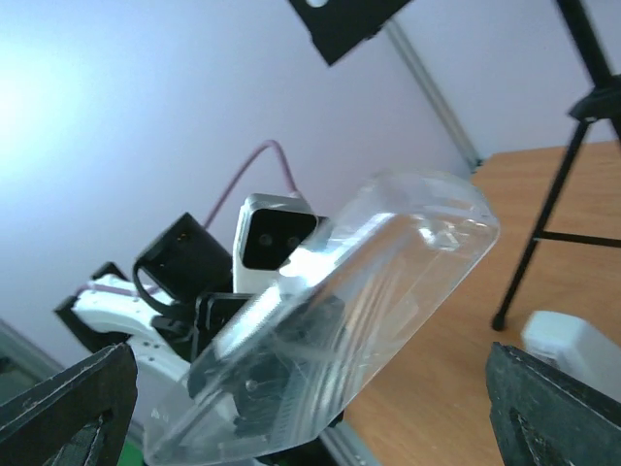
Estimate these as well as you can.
Given the gripper's current pointing direction, how far ahead of the fingertips is the tripod leg at column 583, row 126? [cm] 32.1
In the wrist view, how should the gripper be shifted to sit in line with the tripod leg at column 583, row 126? [cm] Positive means right and up. [27.5, 0.0]
